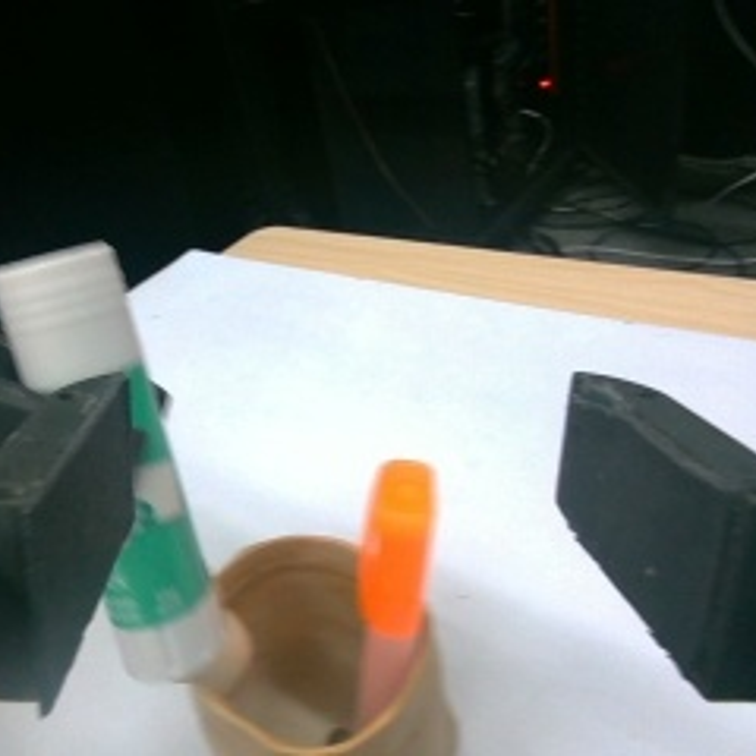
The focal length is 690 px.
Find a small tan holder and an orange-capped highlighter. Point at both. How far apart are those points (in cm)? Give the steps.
Small tan holder: pixel (278, 716), depth ≈ 24.6 cm
Orange-capped highlighter: pixel (401, 524), depth ≈ 15.9 cm
Gap across the image ≈ 9.3 cm
Depth gap = 24.6 − 15.9 = 8.7 cm
Total distance = √(gap across the image² + depth gap²) = √(9.3² + 8.7²) = 12.7 cm
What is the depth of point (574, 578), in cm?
27.3
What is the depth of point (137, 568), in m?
0.153
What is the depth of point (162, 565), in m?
0.156
